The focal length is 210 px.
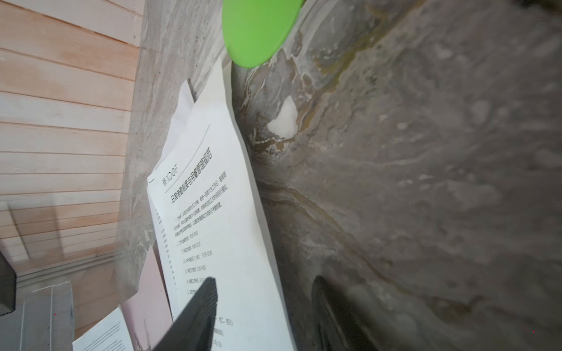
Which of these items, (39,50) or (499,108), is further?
(39,50)

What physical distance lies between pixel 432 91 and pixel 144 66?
366mm

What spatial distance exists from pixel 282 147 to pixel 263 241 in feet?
0.17

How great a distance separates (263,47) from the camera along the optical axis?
0.373 feet

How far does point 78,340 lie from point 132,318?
0.734 feet

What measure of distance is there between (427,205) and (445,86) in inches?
1.35

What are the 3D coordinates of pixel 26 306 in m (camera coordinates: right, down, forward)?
(-0.807, 0.390, 0.588)

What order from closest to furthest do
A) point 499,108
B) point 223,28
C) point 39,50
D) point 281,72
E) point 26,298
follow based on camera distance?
point 499,108, point 281,72, point 223,28, point 39,50, point 26,298

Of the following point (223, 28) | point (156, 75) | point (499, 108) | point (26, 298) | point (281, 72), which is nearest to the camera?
point (499, 108)

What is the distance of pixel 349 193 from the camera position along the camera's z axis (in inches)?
3.39

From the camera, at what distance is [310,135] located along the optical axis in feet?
0.32

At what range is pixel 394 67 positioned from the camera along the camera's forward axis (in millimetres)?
72

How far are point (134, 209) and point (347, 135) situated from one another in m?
0.47

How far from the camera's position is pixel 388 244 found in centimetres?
7.7

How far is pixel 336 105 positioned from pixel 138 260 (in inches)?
19.76

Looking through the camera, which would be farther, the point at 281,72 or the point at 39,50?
the point at 39,50

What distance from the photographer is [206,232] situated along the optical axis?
0.17 metres

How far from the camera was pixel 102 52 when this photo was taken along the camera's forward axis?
326 mm

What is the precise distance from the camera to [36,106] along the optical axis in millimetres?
337

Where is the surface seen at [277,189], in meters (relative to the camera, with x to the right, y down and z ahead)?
(-0.003, 0.008, 0.115)

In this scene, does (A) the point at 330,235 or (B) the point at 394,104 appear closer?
(B) the point at 394,104

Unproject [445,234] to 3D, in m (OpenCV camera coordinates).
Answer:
(0.049, 0.017, 0.066)

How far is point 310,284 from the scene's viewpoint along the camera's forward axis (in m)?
0.10
